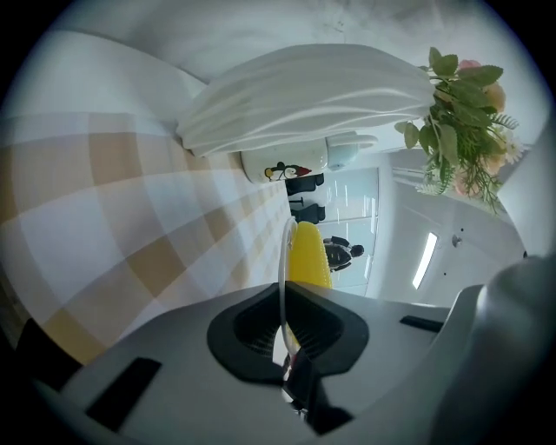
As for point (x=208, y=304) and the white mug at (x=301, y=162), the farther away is the white mug at (x=301, y=162).
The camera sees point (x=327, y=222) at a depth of 2439 millimeters.
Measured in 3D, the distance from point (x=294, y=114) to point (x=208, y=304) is 129 millimeters.
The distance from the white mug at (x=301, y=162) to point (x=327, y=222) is 2437 millimeters.
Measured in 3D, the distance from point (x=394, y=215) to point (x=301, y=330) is 3161 millimeters.
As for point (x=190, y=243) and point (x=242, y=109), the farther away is point (x=190, y=243).
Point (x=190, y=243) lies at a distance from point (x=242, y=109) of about 103 millimeters.
